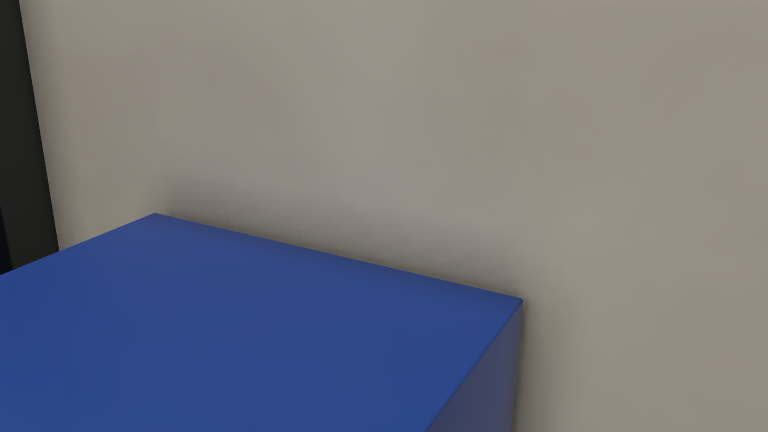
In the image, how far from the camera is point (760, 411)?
410 mm

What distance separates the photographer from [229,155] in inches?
21.34

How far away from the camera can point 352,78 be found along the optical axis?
0.470 m

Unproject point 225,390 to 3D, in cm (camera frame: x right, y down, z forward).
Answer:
(-7.9, 8.7, 34.9)

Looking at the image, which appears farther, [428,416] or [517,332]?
[517,332]

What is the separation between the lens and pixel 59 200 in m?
0.658

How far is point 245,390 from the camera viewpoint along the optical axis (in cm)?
34.9

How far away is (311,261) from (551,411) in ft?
0.641

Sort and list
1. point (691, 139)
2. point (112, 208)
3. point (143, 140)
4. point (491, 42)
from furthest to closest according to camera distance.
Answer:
point (112, 208)
point (143, 140)
point (491, 42)
point (691, 139)

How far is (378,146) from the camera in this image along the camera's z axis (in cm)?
47.7

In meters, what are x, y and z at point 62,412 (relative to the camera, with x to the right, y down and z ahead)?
(-0.152, 0.093, 0.330)

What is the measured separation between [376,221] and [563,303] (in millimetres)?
140

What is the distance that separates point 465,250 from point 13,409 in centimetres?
27.8

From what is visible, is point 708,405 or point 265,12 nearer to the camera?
point 708,405

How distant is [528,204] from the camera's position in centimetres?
43.8

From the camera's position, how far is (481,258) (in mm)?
466

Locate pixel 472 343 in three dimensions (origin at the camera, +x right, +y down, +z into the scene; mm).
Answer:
(50, 72, 394)

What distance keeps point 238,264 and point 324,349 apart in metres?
0.131

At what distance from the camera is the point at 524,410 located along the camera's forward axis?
487mm

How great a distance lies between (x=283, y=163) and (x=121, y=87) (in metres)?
0.166

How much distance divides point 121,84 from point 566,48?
0.365 meters

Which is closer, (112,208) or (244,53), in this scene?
(244,53)

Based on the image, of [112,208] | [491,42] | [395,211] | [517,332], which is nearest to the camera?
[491,42]
